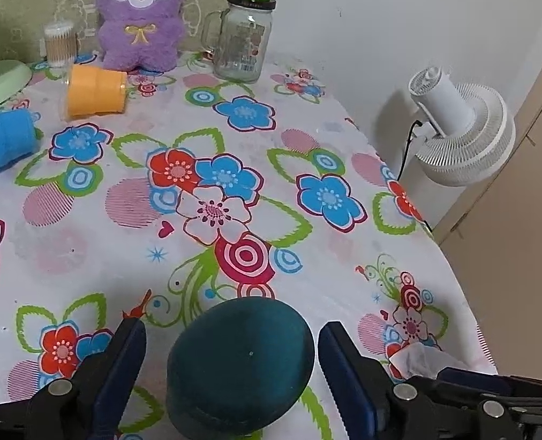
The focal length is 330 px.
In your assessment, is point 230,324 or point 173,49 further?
point 173,49

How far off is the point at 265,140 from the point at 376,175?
0.151 metres

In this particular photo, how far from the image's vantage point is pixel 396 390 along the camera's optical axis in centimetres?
7.8

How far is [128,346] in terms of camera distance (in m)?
0.091

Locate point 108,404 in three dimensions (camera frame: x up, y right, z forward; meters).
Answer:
(-0.049, -0.042, 0.069)

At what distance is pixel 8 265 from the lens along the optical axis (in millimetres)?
210

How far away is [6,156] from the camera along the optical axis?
25.6 cm

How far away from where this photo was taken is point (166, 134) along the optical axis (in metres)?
0.364

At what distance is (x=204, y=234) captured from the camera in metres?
0.285

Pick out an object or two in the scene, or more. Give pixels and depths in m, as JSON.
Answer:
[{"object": "orange cup", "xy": [95, 92], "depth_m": 0.326}, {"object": "blue cup", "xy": [1, 139], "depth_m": 0.242}, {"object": "dark teal cup", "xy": [240, 369], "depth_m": 0.111}, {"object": "floral tablecloth", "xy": [205, 164], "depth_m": 0.342}]

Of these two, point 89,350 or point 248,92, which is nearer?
point 89,350

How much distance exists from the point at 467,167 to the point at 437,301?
46.1 cm

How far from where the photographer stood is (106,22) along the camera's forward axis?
397 mm

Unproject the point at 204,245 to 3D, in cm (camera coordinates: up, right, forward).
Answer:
(-2.1, -5.6, 27.7)

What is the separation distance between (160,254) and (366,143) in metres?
0.343

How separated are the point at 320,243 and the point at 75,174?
255mm

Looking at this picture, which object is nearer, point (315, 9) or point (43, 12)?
point (43, 12)

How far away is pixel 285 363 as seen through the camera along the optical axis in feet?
0.385
